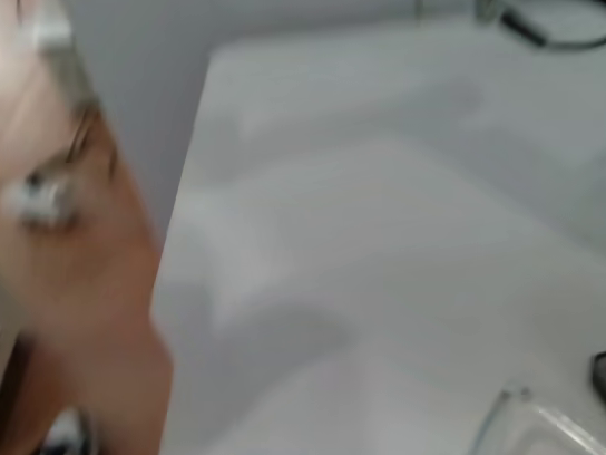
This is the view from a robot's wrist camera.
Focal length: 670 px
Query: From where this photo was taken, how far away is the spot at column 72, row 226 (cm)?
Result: 155.7 centimetres
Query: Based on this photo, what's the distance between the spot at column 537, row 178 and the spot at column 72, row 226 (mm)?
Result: 1300 millimetres
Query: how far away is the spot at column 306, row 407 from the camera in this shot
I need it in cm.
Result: 33.6 centimetres
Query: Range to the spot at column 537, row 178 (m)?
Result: 0.449 metres
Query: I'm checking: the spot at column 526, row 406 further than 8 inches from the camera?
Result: yes
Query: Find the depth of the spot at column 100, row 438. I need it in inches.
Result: 45.1 inches
